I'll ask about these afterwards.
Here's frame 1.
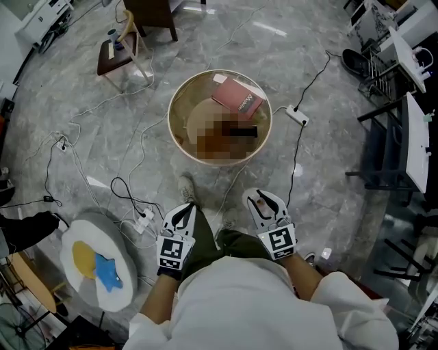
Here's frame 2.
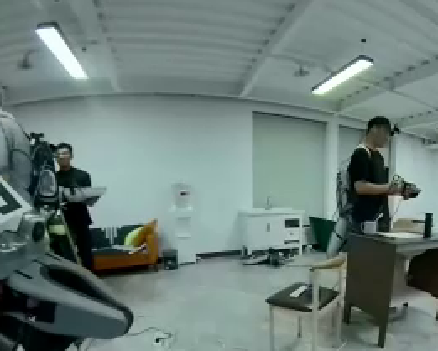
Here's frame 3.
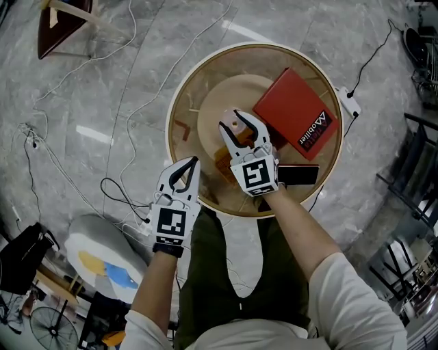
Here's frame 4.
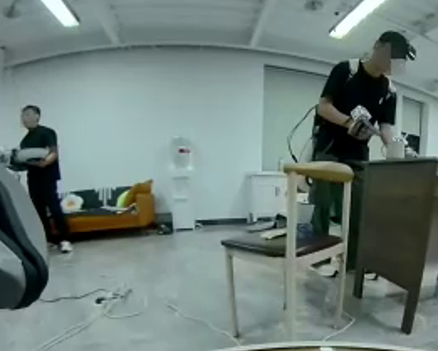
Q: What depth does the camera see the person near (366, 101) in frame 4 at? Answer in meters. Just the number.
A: 1.40
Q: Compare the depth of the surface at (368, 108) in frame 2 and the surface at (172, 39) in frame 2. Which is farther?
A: surface at (368, 108) in frame 2
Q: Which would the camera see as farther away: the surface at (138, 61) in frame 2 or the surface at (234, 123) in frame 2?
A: surface at (234, 123) in frame 2
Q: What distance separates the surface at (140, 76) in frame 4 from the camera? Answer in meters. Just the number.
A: 4.10
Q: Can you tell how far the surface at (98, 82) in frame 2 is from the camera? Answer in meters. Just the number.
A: 4.29
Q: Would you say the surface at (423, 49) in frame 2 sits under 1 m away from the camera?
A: No
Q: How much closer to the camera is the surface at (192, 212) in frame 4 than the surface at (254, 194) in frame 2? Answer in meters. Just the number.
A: 0.83
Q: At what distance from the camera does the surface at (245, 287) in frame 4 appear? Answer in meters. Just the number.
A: 1.51
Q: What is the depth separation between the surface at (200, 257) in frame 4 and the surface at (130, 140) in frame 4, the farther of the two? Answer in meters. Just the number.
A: 1.75
